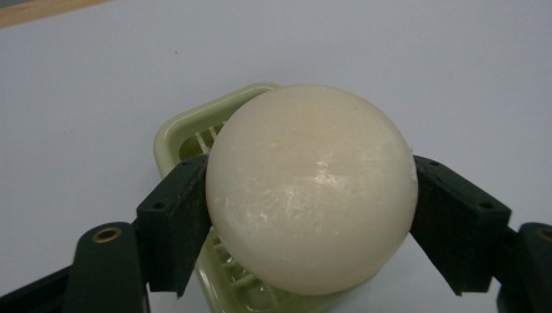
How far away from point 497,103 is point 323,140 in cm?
18.9

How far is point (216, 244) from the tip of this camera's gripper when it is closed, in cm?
5.9

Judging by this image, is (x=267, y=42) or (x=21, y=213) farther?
(x=267, y=42)

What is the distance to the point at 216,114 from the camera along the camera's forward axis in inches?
6.38

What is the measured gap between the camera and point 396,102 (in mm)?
197

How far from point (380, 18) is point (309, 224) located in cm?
22.9

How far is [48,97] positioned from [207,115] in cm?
13.8

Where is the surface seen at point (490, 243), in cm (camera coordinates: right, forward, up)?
(5.2, 6.7, -2.1)

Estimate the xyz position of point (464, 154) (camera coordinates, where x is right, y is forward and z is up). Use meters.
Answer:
(0.120, 0.178, 0.001)

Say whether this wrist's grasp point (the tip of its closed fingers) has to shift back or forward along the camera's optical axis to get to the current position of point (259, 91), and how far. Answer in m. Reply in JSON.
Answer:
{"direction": "forward", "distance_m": 0.054}

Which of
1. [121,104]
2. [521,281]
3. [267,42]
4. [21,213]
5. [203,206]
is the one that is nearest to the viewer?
[521,281]

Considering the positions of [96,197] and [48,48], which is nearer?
[96,197]

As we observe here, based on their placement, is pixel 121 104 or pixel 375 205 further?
pixel 121 104

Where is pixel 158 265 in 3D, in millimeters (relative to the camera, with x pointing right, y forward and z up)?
(-29, 69, -27)

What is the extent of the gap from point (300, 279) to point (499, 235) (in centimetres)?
4.9

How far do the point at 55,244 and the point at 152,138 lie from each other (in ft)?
0.265

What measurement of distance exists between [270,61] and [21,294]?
194 mm

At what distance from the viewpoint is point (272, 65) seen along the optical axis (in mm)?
215

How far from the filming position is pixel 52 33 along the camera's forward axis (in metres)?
0.236

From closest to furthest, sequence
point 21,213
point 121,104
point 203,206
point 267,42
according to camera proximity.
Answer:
point 203,206 → point 21,213 → point 121,104 → point 267,42

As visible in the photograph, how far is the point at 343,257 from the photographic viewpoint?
0.068m

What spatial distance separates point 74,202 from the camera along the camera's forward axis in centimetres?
16.9

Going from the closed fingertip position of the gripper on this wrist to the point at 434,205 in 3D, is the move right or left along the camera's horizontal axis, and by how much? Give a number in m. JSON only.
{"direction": "right", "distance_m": 0.035}

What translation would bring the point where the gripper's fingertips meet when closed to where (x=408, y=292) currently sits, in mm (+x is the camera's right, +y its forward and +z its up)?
(58, 31, -63)

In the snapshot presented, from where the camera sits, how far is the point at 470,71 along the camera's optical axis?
0.209 meters

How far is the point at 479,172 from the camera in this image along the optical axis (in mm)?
172

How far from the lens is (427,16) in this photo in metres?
0.237
